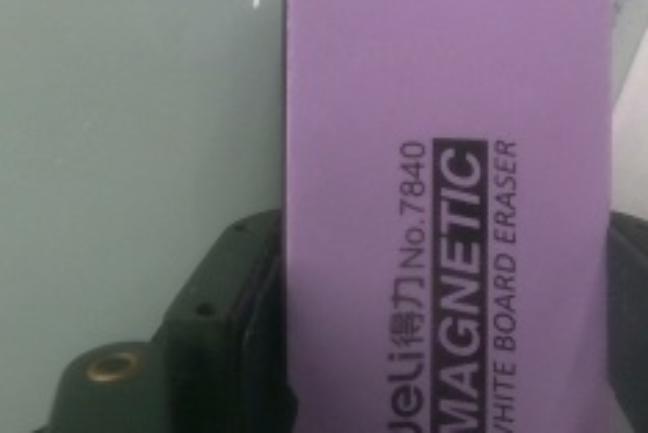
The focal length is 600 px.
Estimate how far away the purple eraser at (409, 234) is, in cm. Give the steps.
True size ≈ 4.4 cm
Edge pixels: (288, 234), (602, 234)
Apparent size = 602 - 288 = 314 px
Distance from the camera = focal length · true size / apparent size = 600 · 4.4 / 314 = 8.4 cm
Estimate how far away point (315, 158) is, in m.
0.08
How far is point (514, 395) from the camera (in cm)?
8.0
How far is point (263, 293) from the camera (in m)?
0.07
